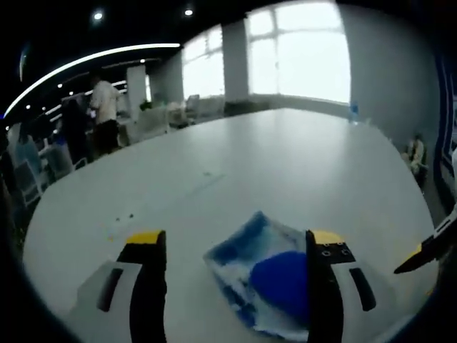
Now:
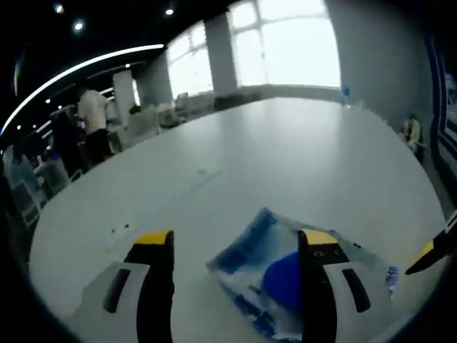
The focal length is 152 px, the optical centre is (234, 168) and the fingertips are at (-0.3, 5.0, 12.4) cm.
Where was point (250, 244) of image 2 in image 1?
[243, 242]
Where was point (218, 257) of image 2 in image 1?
[214, 249]
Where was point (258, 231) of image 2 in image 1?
[252, 231]
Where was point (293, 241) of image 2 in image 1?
[282, 243]
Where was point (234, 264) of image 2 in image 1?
[227, 257]
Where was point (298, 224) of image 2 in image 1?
[287, 228]
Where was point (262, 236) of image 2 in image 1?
[254, 235]
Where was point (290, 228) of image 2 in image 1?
[281, 231]
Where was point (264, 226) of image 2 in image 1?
[257, 227]
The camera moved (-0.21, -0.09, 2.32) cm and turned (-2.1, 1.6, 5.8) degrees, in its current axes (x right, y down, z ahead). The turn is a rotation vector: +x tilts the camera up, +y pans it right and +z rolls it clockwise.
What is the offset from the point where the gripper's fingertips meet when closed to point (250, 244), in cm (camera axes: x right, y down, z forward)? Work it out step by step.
In image 1: (243, 242)
Lens distortion: too large to triangulate
Depth ≈ 14.8 cm
Right of the camera ≈ 1.8 cm
Down from the camera ≈ 8.2 cm
From the fingertips = (right, down, depth) − fingertips = (1.8, 8.2, 14.8) − (-0.3, 5.0, 12.4) = (2.1, 3.2, 2.4) cm
Between the fingers? no
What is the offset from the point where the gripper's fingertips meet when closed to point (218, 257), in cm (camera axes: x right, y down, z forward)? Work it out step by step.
In image 1: (214, 249)
Lens distortion: too large to triangulate
Depth ≈ 13.5 cm
Right of the camera ≈ -1.7 cm
Down from the camera ≈ 9.1 cm
From the fingertips = (right, down, depth) − fingertips = (-1.7, 9.1, 13.5) − (-0.3, 5.0, 12.4) = (-1.4, 4.1, 1.1) cm
Between the fingers? no
